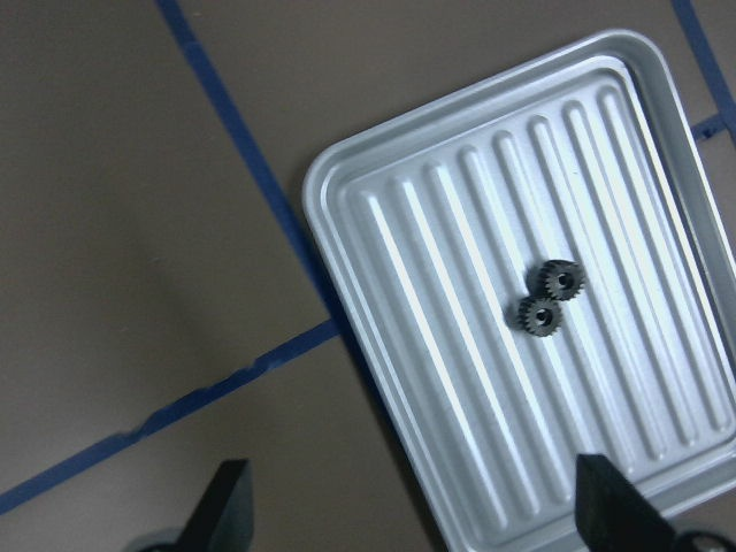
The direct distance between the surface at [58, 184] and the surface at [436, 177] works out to 7.8in.
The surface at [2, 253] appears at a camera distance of 10.9in.
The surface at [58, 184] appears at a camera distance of 10.9in.
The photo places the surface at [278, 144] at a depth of 11.1in.
